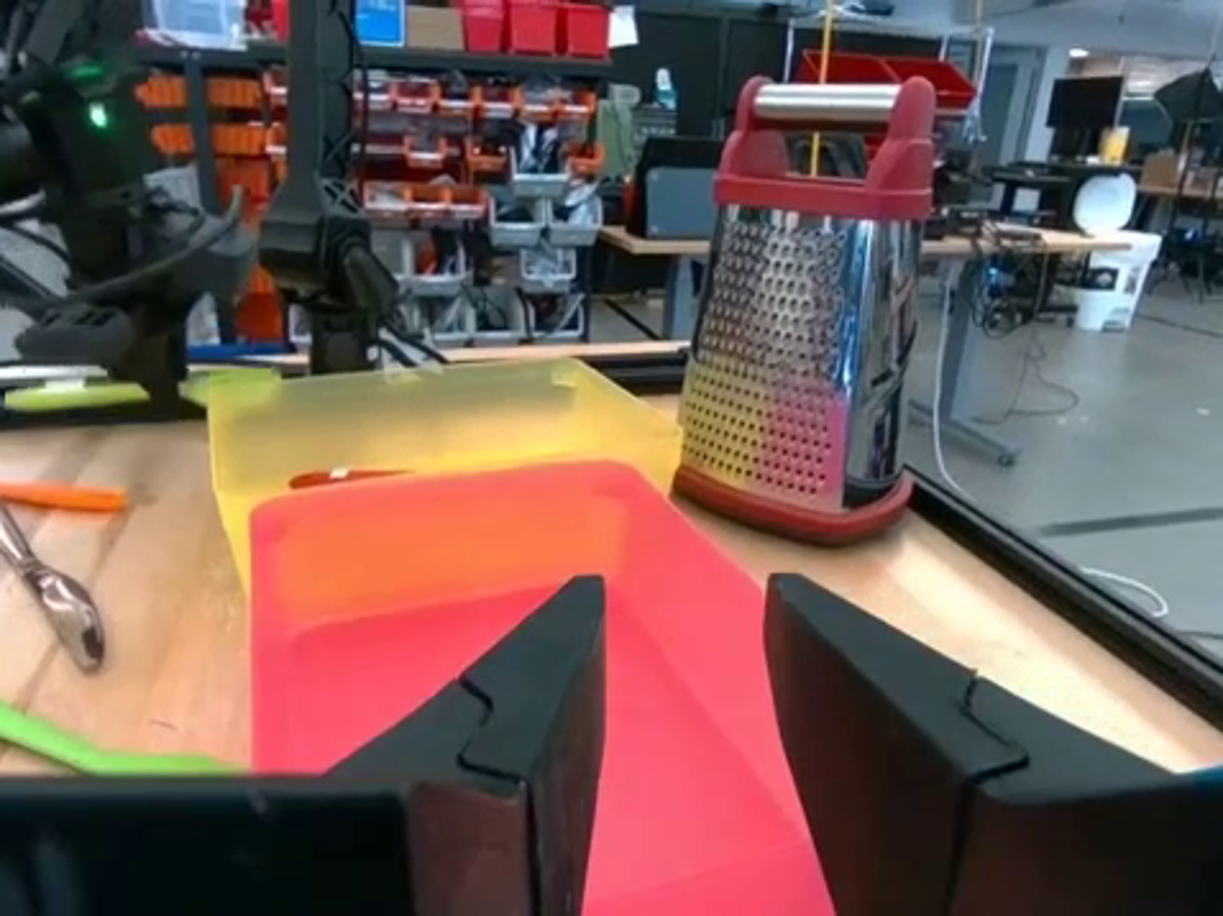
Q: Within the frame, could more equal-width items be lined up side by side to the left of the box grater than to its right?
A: yes
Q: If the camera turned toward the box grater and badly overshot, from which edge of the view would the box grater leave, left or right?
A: left
